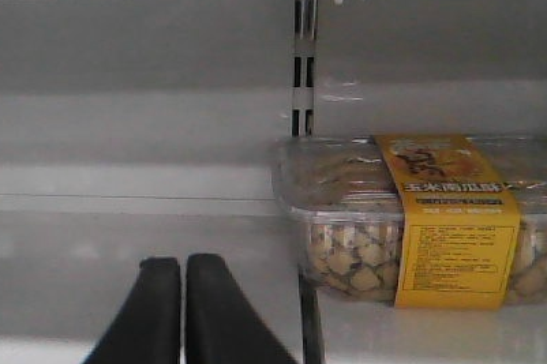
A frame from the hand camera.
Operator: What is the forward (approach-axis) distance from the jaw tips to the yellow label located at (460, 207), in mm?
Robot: About 308 mm along the axis.
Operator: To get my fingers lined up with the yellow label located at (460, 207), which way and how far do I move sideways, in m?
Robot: Roughly 0.191 m right for the yellow label located at (460, 207).
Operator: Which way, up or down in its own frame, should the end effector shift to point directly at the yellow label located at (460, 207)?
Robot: For pointing at the yellow label located at (460, 207), the required vertical shift in the tool frame is down.
